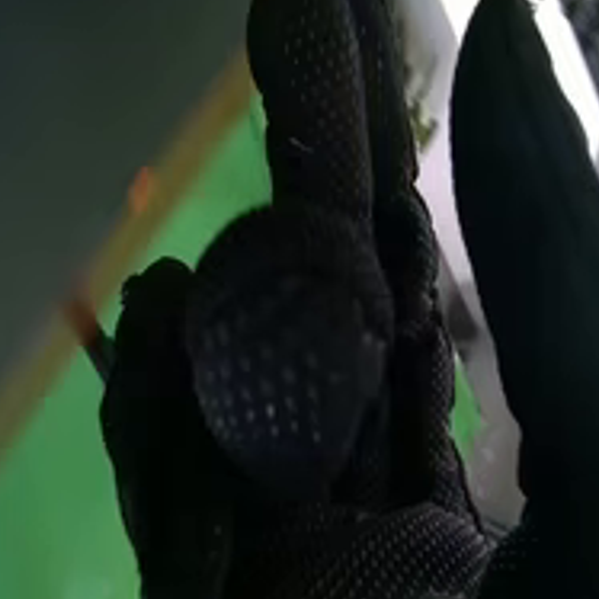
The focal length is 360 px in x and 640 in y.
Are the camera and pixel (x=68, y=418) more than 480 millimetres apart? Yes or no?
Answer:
yes
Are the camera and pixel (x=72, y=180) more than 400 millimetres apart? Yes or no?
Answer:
no
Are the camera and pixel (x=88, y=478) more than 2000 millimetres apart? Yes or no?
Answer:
no
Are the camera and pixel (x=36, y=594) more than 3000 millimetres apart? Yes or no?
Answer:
no
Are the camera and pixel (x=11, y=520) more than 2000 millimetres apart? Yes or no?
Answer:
no
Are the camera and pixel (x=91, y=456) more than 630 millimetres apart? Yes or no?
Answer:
yes
